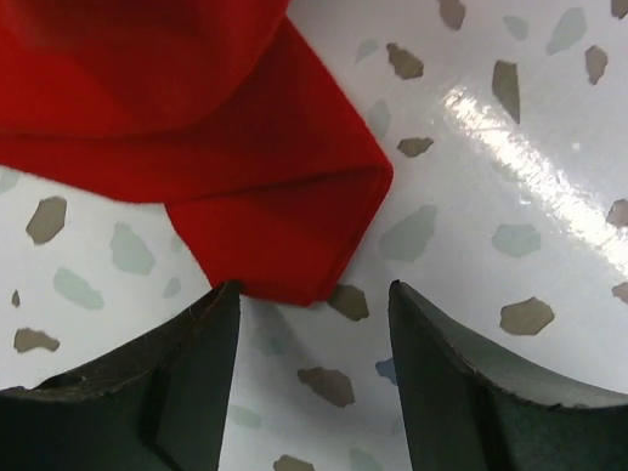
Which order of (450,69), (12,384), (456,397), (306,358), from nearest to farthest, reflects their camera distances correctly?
(456,397)
(450,69)
(306,358)
(12,384)

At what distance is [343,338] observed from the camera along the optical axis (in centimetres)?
15.8

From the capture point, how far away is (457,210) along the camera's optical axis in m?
0.146

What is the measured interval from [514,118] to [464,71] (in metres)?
0.020

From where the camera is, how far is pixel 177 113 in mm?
150

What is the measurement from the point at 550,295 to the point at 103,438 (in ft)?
0.432

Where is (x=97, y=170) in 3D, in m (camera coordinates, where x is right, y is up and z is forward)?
(-0.073, 0.022, 0.161)

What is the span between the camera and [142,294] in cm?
16.8

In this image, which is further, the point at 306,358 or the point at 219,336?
the point at 306,358

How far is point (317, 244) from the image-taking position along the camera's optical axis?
5.97 inches

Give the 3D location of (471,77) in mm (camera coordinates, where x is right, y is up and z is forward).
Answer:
(46, 47, 140)

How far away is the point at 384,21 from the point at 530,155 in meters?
0.059

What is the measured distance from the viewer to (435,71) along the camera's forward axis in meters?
0.141

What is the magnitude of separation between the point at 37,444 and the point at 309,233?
0.108 m

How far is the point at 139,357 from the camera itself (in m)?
0.088

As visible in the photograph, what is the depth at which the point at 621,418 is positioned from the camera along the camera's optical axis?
0.135 ft

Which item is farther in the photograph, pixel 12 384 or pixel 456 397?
pixel 12 384

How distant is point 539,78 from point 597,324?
76mm

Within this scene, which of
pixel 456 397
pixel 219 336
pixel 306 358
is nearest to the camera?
pixel 456 397

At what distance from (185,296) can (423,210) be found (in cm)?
8.5

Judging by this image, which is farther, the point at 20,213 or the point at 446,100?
the point at 20,213

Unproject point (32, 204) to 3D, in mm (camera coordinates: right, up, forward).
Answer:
(-101, 11, 170)

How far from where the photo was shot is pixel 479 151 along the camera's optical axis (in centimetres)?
14.2
